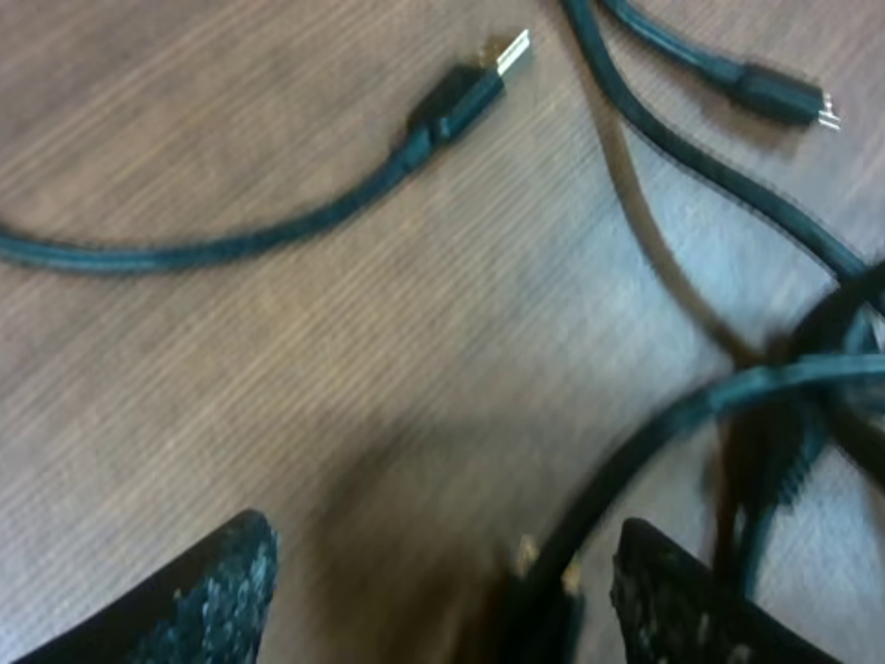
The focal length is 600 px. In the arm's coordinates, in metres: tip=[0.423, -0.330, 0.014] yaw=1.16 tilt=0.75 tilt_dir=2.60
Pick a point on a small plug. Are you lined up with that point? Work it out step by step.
Small plug: at (469, 91)
Going straight down, the gripper lands at: (430, 538)
Offset right in the image ≈ 0.005 m
Offset up in the image ≈ 0.095 m
Image right, in the arm's axes = (cos(yaw), sin(yaw)) = (cos(1.16), sin(1.16)) = (0.399, 0.917)
Image up, in the arm's axes = (-sin(yaw), cos(yaw)) = (-0.917, 0.399)
Move = offset right × image right + offset up × image up = 0.005 × (0.399, 0.917) + 0.095 × (-0.917, 0.399) = (-0.085, 0.042) m
New position = tip + move = (0.423, -0.330) + (-0.085, 0.042) = (0.338, -0.288) m
Length of the move = √((-0.085)² + 0.042²) = 0.095 m
Lined up (within 0.02 m)? 0.095 ≥ 0.02, so no
